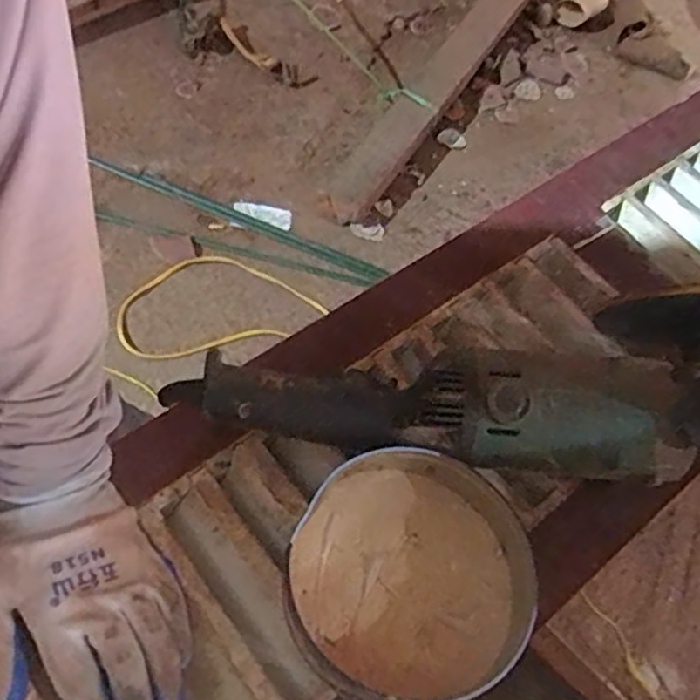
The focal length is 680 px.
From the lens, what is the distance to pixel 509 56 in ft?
6.350

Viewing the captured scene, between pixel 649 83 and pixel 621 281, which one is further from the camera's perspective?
pixel 649 83

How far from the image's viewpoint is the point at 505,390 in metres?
0.433

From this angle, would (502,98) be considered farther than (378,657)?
Yes

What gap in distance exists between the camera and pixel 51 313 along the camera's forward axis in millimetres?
332

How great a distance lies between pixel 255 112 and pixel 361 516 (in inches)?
59.02

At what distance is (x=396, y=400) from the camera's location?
0.456 meters

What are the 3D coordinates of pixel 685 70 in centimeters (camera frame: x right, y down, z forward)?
(97.1, -81.0, 199.5)

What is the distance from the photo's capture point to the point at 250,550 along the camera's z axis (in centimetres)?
45.5

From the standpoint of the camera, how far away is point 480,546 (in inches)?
18.23

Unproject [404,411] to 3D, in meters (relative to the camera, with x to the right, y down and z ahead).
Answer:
(0.036, 0.040, 0.453)

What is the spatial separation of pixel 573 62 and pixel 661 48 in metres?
0.243

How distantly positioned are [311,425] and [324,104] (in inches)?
58.79

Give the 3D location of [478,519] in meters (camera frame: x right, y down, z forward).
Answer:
(0.088, 0.116, 0.470)

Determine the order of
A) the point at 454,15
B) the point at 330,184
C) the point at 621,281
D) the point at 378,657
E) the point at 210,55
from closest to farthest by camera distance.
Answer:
the point at 378,657
the point at 621,281
the point at 330,184
the point at 210,55
the point at 454,15

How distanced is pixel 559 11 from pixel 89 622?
2.247m

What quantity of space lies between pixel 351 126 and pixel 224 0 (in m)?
0.554

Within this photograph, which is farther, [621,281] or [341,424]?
[621,281]

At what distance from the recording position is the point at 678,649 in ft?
4.026

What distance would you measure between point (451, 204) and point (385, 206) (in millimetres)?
170

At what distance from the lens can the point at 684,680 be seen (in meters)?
1.198

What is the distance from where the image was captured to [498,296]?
23.03 inches

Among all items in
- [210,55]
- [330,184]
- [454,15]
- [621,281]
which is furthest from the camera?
[454,15]
